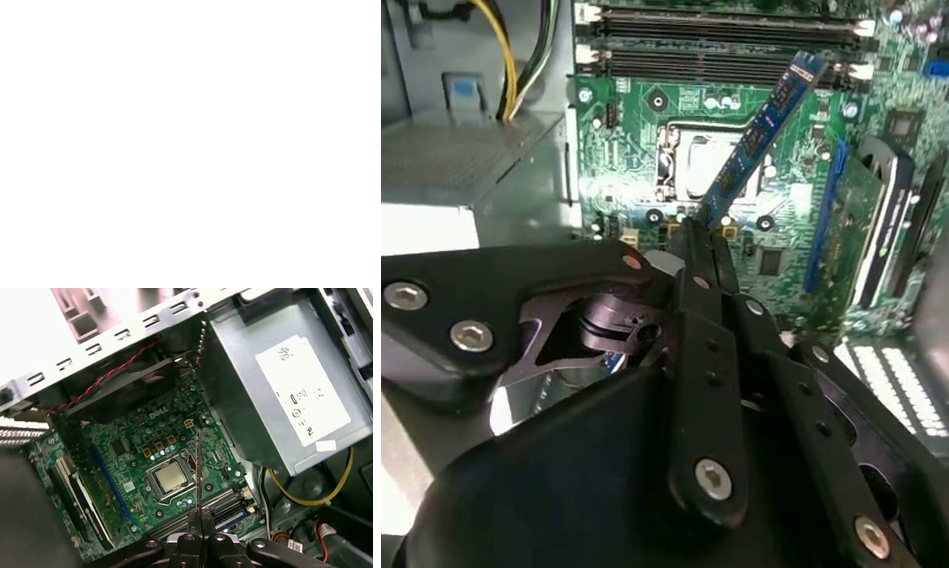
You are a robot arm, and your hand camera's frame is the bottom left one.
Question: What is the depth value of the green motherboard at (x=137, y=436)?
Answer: Looks like 31.4 centimetres.

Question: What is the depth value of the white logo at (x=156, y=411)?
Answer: Looks like 31.6 centimetres.

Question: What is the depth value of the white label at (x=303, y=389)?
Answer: Looks like 17.6 centimetres.

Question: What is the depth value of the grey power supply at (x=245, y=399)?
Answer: Looks like 18.7 centimetres.

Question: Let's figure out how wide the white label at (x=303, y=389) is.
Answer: Maybe 4.3 centimetres.

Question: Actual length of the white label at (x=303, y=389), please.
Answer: Somewhere around 7.8 centimetres.

